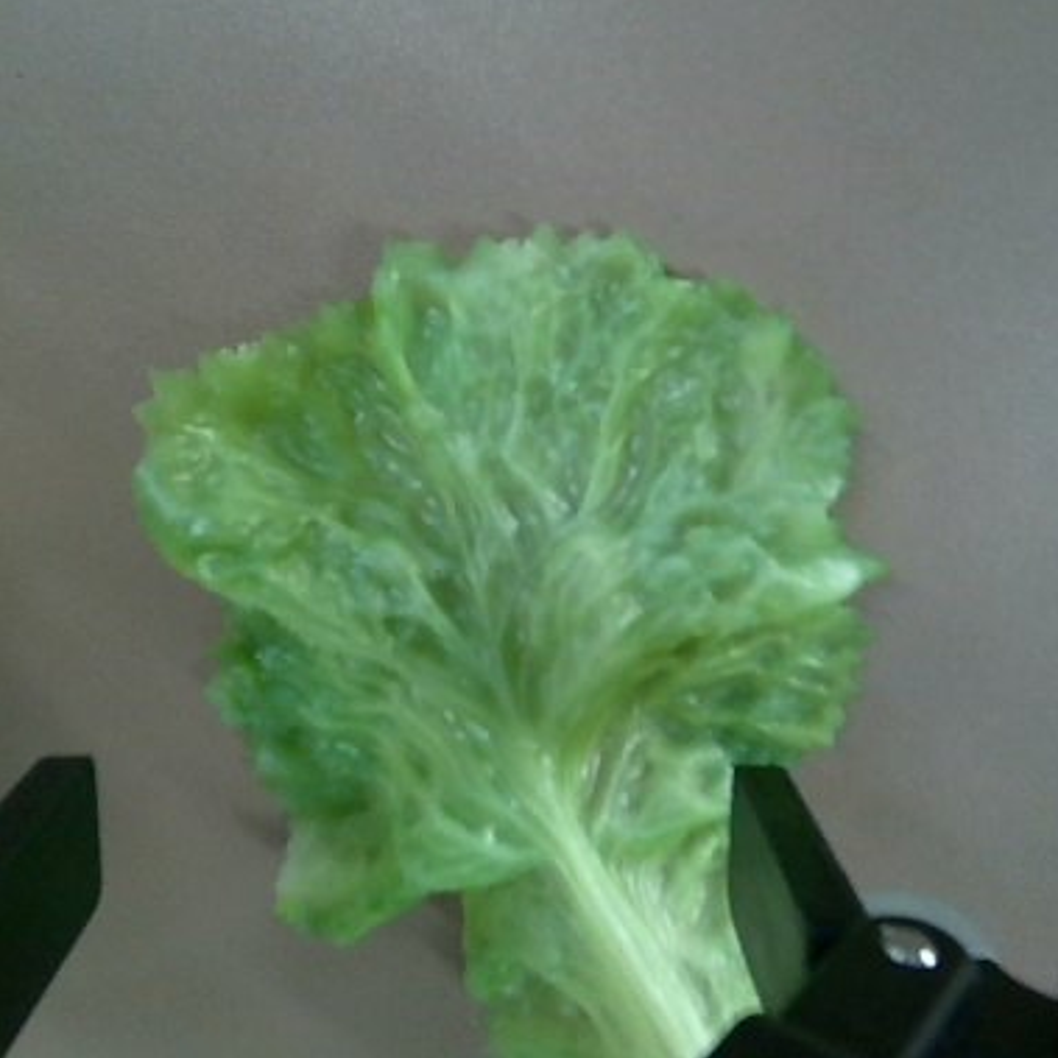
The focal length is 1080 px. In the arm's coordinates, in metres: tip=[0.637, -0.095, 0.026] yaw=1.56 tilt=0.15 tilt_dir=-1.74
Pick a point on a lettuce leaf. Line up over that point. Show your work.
Lettuce leaf: at (498, 509)
Spot straight below the gripper: (434, 766)
Gap right in the picture ≈ 0.011 m
Gap up in the picture ≈ 0.041 m
Picture right, in the arm's axes = (cos(yaw), sin(yaw)) = (cos(1.56), sin(1.56)) = (0.011, 1.000)
Picture up, in the arm's axes = (-sin(yaw), cos(yaw)) = (-1.000, 0.011)
Move = gap right × picture right + gap up × picture up = 0.011 × (0.011, 1.000) + 0.041 × (-1.000, 0.011) = (-0.041, 0.011) m
Goal = tip + move = (0.637, -0.095) + (-0.041, 0.011) = (0.596, -0.084) m
Distance to move = √((-0.041)² + 0.011²) = 0.042 m
Lined up before moving (within 0.02 m)? 0.042 ≥ 0.02, so no
